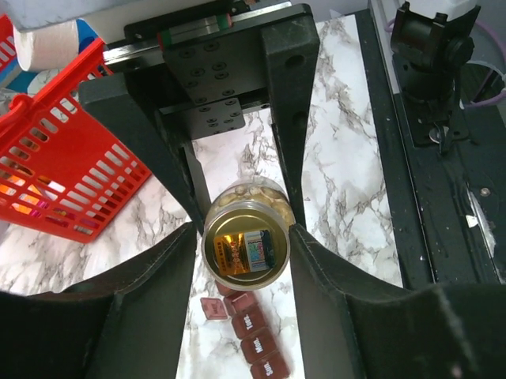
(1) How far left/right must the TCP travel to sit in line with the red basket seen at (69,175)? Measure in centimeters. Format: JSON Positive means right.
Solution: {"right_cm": -25.2}
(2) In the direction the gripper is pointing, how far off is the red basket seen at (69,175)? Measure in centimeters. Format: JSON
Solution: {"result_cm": 21.2}
